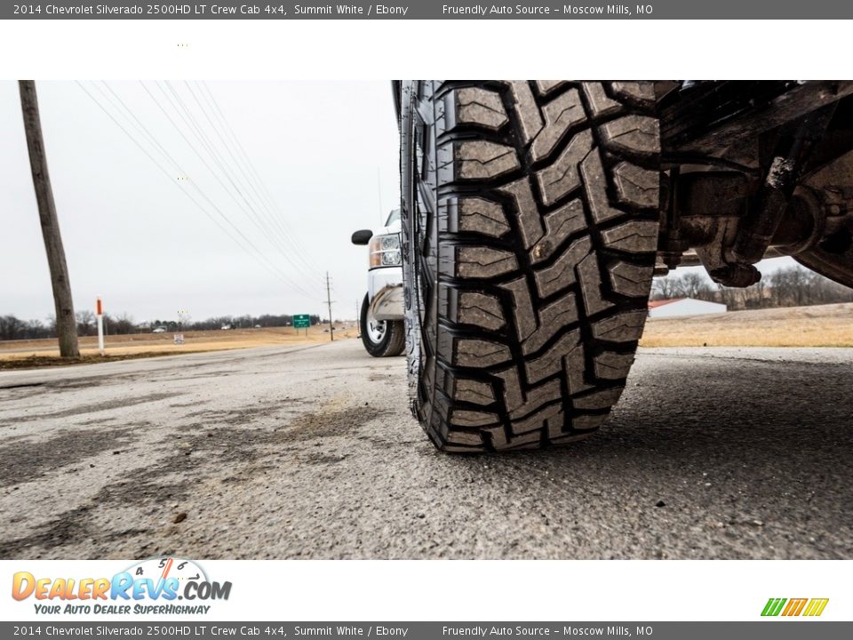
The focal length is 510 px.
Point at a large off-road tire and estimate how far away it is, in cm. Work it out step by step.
Position in the image: (525, 254)
Opposite edges: (504, 449), (541, 84)
Size in the image = √((541 − 504)² + (449 − 84)²) = 367 px
Physical size ≈ 70.2 cm
Depth = focal length × physical size ÷ size in the image = 510 × 70.2 ÷ 367 = 97.6 cm
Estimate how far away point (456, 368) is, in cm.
101.4
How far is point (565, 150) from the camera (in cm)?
94.6
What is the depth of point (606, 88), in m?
0.95
